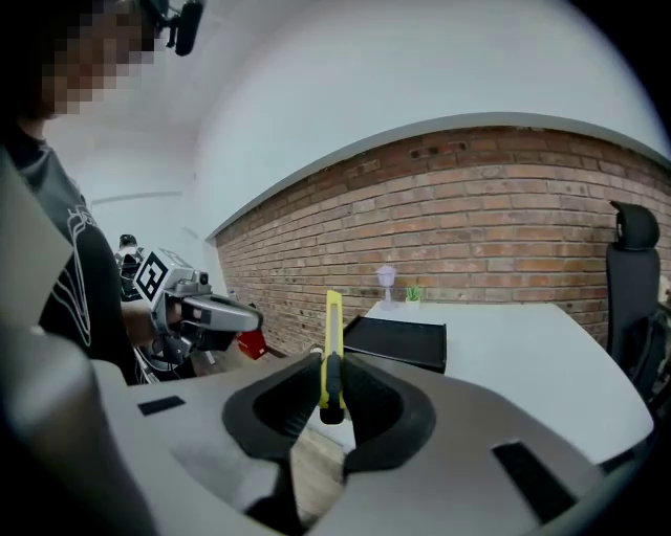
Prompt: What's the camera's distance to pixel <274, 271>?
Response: About 1.152 m.

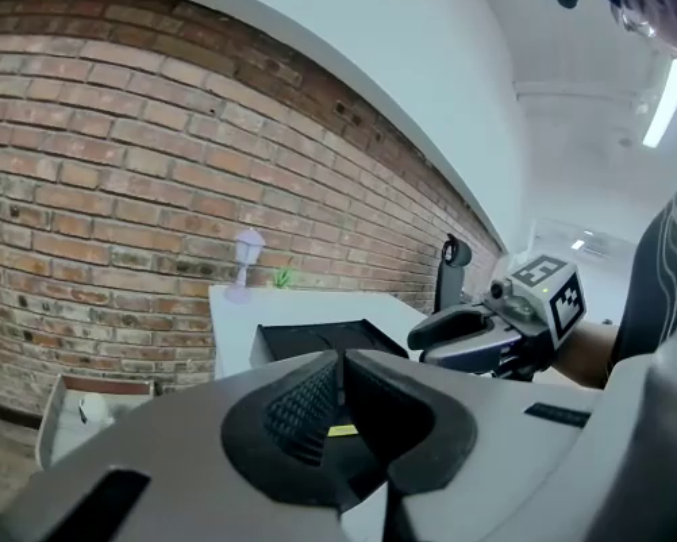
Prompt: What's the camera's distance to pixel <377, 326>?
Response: About 0.626 m.

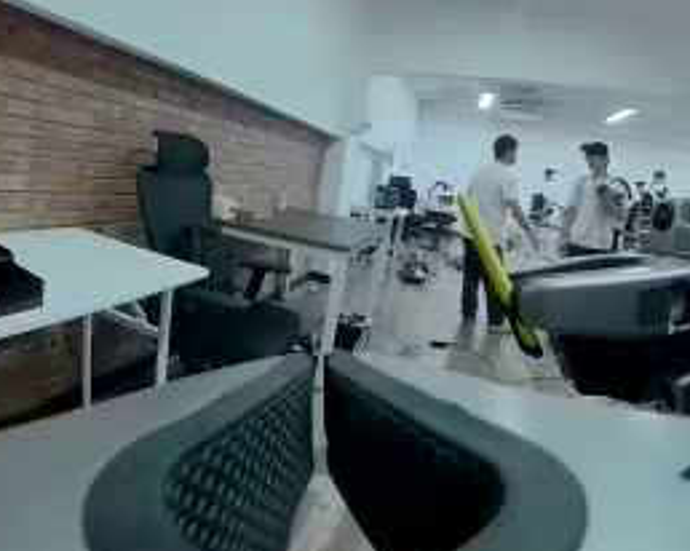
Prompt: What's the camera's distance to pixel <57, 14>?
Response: About 0.799 m.

